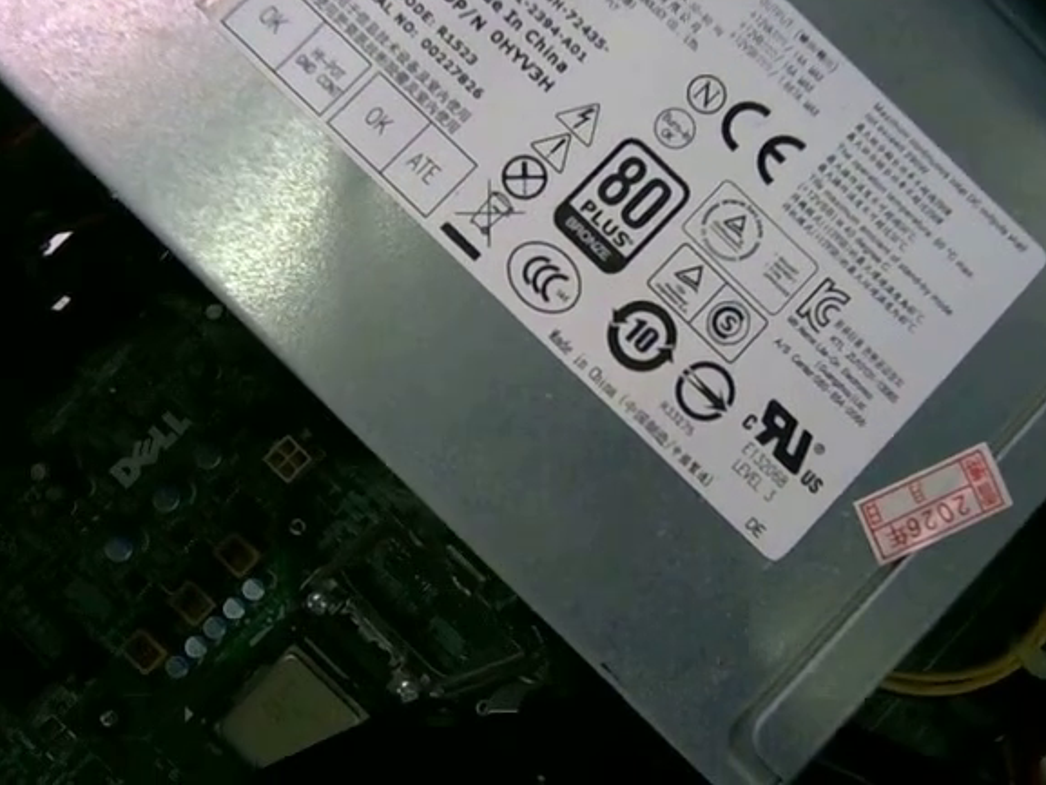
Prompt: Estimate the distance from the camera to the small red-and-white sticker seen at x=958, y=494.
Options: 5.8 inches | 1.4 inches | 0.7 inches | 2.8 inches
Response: 2.8 inches

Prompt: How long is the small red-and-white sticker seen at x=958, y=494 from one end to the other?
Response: 0.6 inches.

